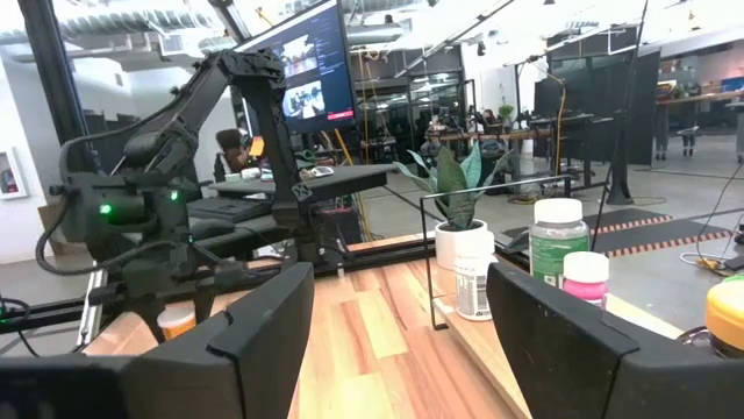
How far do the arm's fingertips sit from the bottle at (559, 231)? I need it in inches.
Approximately 14.3 inches.

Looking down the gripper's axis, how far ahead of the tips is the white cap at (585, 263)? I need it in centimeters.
Approximately 21.9 centimeters.

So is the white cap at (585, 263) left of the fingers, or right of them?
Right.

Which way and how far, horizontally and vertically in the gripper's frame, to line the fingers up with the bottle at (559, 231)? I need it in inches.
Right: 7.9 inches and down: 4.4 inches.

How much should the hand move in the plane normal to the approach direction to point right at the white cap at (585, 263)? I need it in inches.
Right: 7.6 inches and down: 4.6 inches.

